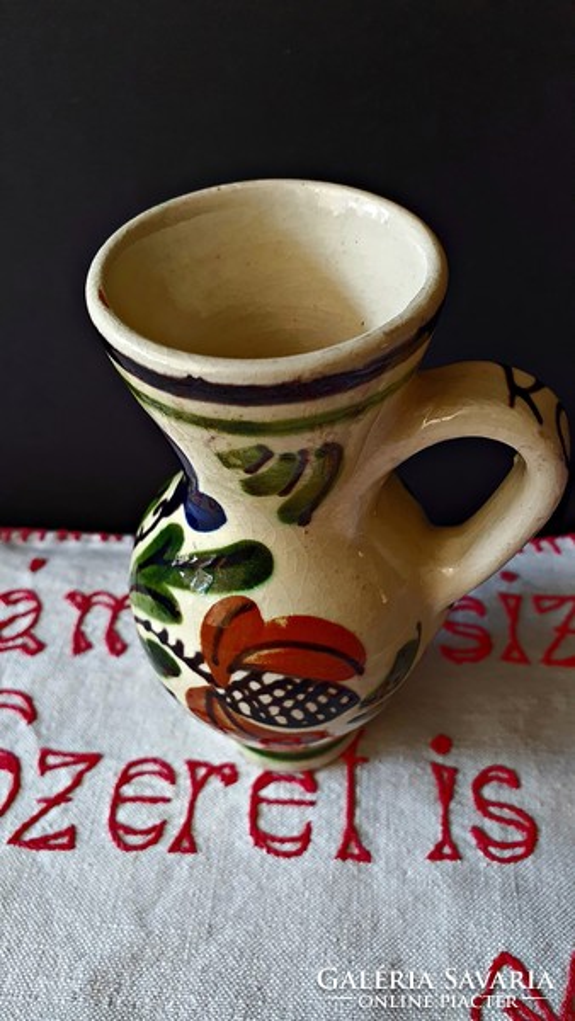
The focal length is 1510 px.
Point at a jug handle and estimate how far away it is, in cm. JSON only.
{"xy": [518, 492], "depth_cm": 36.7}
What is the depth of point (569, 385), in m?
0.459
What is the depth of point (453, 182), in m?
0.415
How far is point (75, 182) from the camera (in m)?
0.426
